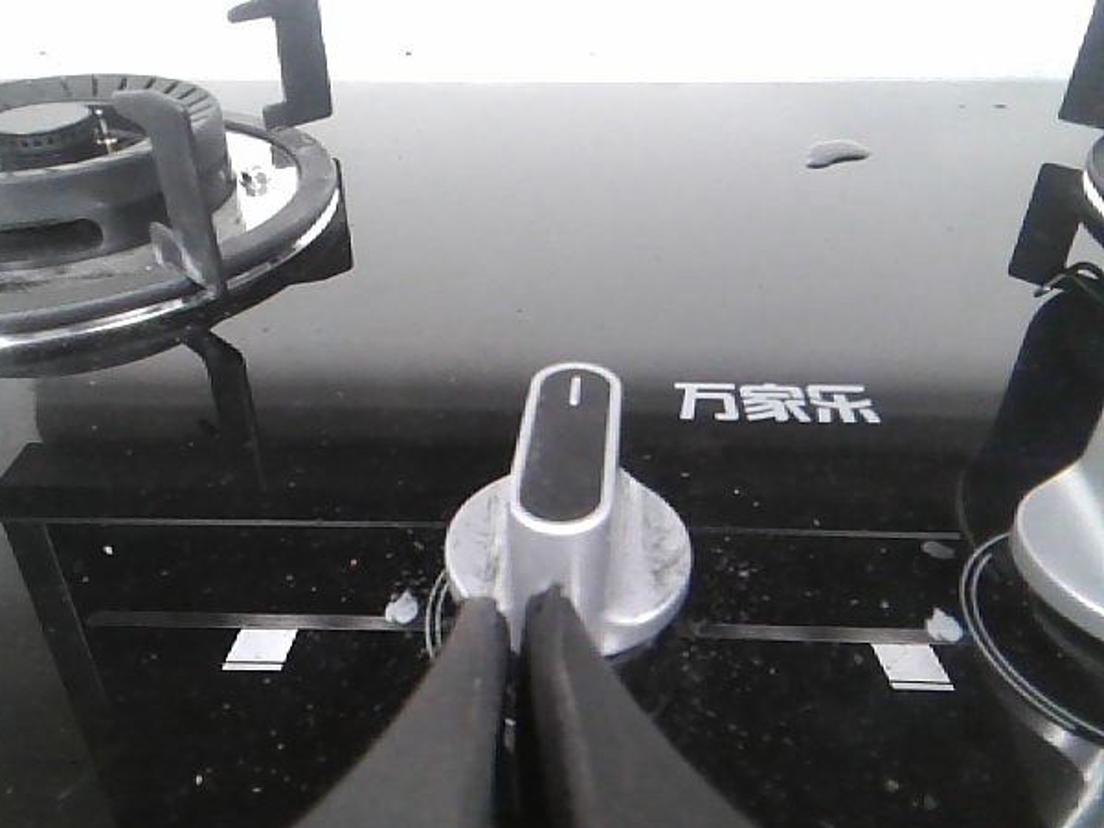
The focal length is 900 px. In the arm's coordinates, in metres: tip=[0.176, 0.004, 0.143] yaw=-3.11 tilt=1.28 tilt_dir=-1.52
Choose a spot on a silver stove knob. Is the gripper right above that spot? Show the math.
Silver stove knob: at (568, 525)
Where the gripper would land: (519, 801)
Error right in the image: about 0.008 m
Error up in the image: about 0.015 m
Image right, in the arm's axes = (cos(yaw), sin(yaw)) = (cos(-3.11), sin(-3.11)) = (-1.000, -0.032)
Image up, in the arm's axes = (-sin(yaw), cos(yaw)) = (0.032, -1.000)
Move = error right * image right + error up * image up = 0.008 * (-1.000, -0.032) + 0.015 * (0.032, -1.000) = (-0.008, -0.015) m
Goal = tip + move = (0.176, 0.004) + (-0.008, -0.015) = (0.168, -0.011) m
Distance to move = sqrt((-0.008)^2 + (-0.015)^2) = 0.017 m
Lined up (within 0.02 m)? 0.017 < 0.02, so yes
